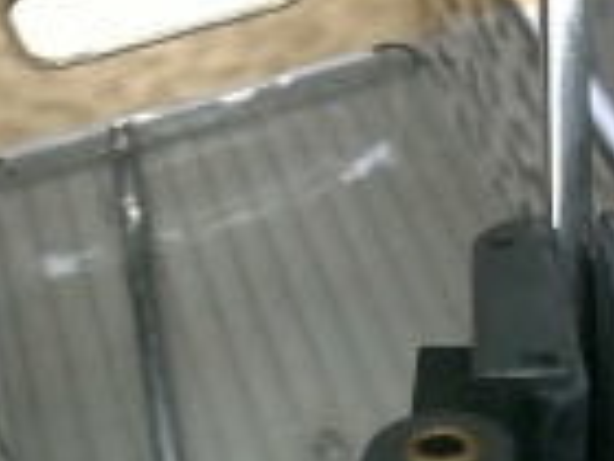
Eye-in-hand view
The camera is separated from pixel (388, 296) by 0.272m.
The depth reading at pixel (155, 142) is 0.312m.
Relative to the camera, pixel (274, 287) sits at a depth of 0.277m.
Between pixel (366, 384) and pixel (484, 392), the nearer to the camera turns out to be pixel (484, 392).
